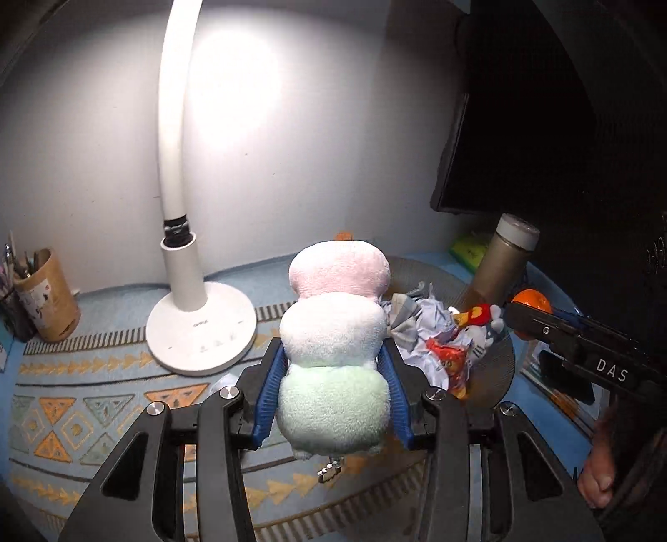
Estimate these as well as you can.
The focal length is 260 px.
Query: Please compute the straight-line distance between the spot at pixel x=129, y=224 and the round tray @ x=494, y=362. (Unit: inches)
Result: 21.0 inches
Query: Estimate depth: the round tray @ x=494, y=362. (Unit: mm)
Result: 272 millimetres
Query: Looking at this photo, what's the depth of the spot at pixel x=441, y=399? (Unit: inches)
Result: 2.8 inches
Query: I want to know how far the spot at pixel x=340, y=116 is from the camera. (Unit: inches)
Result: 12.4 inches
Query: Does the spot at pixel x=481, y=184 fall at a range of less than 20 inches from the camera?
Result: yes
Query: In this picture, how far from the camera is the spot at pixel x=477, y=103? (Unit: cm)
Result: 25.5 centimetres
